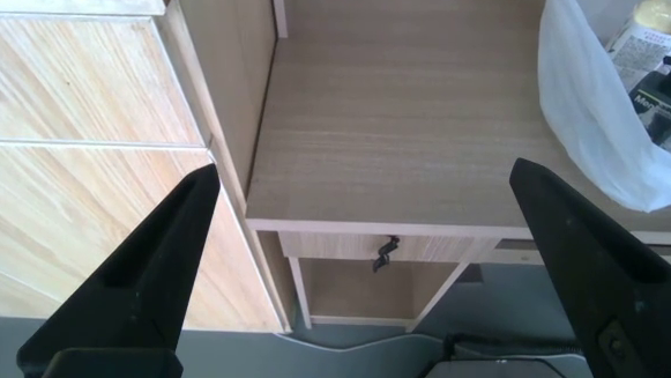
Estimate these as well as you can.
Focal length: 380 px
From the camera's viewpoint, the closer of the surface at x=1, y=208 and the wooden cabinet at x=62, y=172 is the wooden cabinet at x=62, y=172.
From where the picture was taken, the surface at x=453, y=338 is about 106.3 centimetres away.
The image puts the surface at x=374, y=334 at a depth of 105.9 centimetres.
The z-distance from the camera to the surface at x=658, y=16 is 44.0 centimetres.
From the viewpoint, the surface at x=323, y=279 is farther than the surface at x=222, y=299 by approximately 26.3 centimetres.
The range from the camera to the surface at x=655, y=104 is 43.3 centimetres.
